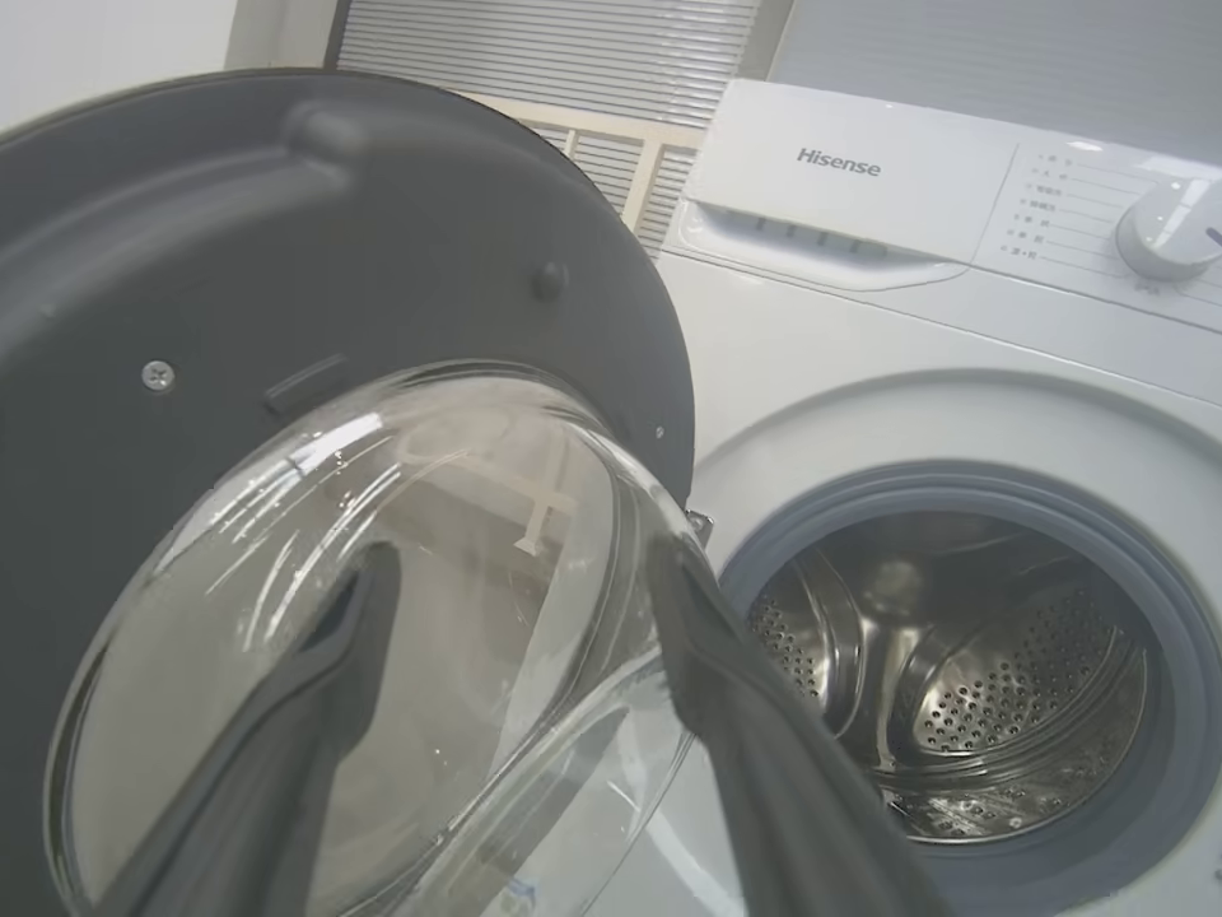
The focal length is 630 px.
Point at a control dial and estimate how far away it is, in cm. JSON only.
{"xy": [1181, 224], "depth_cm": 34.7}
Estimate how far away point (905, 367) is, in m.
0.397
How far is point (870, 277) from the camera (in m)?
0.409
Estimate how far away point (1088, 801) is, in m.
0.386
